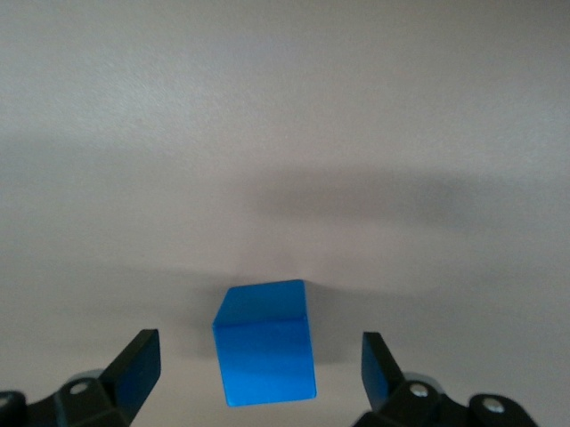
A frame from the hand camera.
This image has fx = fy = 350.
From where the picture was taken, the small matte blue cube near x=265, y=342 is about 7.0in away.
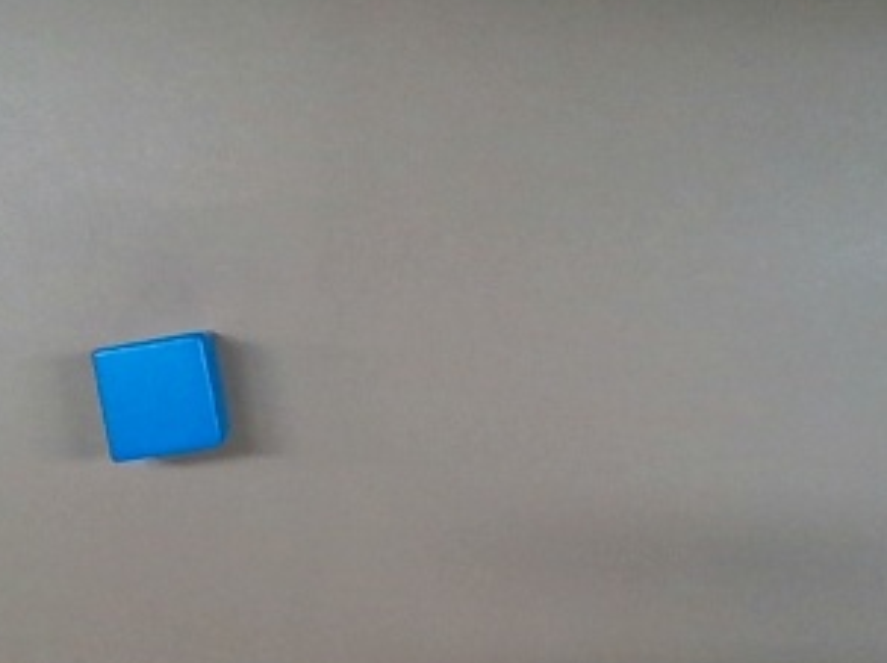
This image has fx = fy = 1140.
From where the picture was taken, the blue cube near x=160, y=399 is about 19.4in away.
